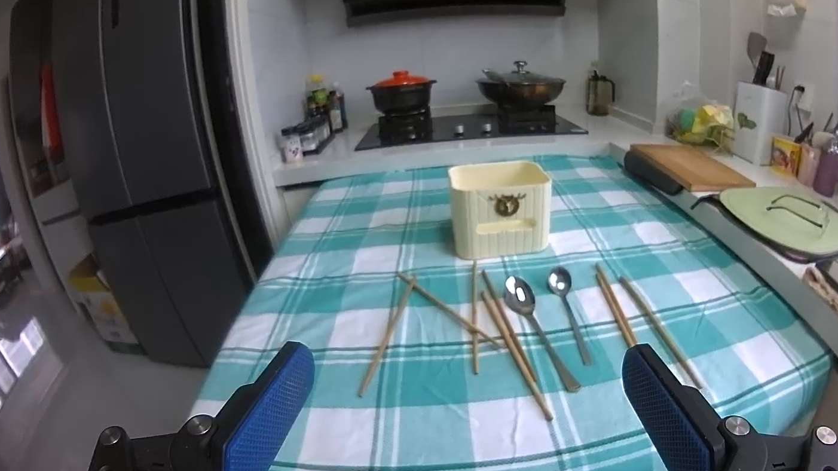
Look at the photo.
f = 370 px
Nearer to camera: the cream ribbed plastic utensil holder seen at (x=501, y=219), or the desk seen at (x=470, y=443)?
the desk
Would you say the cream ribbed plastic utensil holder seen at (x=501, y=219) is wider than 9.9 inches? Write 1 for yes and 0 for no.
0
